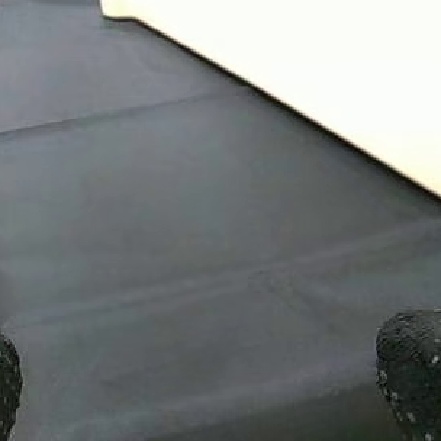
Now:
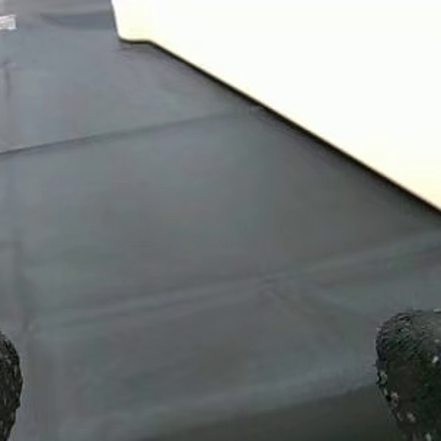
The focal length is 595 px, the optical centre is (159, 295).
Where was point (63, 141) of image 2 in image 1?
[42, 124]
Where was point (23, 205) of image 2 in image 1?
[0, 193]
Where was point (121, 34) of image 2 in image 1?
[104, 11]
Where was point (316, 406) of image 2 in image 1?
[308, 409]
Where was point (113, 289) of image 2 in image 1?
[94, 283]
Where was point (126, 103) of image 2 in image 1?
[110, 84]
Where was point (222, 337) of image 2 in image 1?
[208, 334]
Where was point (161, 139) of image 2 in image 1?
[146, 122]
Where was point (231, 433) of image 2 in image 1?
[217, 439]
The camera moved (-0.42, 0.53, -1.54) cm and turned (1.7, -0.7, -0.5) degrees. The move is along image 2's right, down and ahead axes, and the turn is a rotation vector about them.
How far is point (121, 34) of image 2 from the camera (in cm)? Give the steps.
Match in image 1: (104, 11)
Lens distortion: small
Corrected for the turn = (104, 11) rotated by (-1.7, 0.7, 0.5) degrees = (114, 32)
Shift in x = 114 − 121 = -7 px, too small to triangulate
Depth by eye ≈ 59.1 cm
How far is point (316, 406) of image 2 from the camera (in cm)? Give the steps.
Match in image 1: (308, 409)
Lens distortion: small
Corrected for the turn = (308, 409) rotated by (-1.7, 0.7, 0.5) degrees = (316, 429)
Shift in y = 429 − 406 = 23 px
Pixels from centre = 429 − 295 = 134 px
Depth = (focal length × move down − pixels from centre × move ahead) ÷ shift = (595 × 0.53 − 134 × (-1.54)) ÷ 23 = (315.35 − (-206.36)) ÷ 23 = 521.71 ÷ 23 = 22.7 cm
